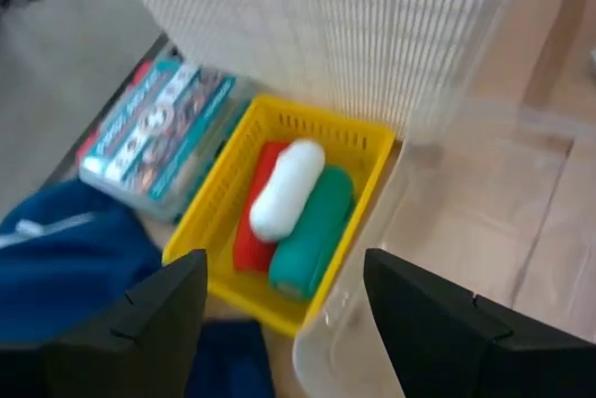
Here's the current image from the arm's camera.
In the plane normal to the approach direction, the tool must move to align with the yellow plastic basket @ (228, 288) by 2.9 cm left and 9.1 cm down.
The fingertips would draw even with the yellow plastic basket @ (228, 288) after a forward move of 12.2 cm.
